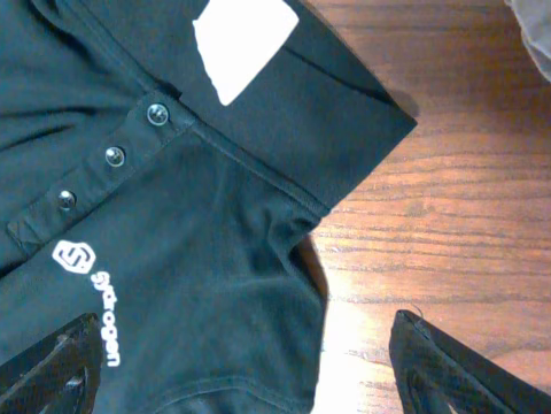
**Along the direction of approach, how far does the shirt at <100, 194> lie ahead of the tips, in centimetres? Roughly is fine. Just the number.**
13

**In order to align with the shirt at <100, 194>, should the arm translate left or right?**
left

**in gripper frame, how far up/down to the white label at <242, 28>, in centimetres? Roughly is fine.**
up 7

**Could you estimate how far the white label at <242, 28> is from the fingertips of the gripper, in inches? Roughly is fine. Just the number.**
7

